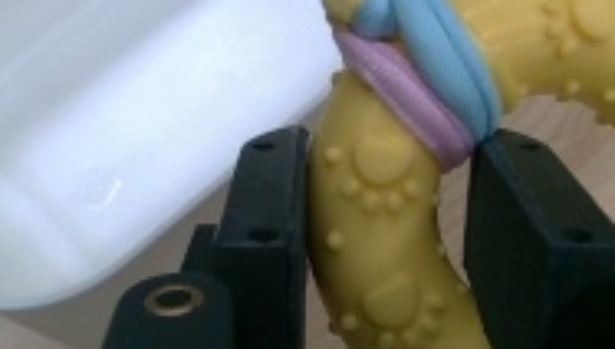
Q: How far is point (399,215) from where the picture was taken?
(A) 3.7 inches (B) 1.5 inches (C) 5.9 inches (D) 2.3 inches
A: A
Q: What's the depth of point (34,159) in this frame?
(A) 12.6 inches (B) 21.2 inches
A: A
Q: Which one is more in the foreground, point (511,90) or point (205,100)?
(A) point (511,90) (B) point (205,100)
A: A
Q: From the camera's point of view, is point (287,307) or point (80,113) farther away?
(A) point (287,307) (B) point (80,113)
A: B
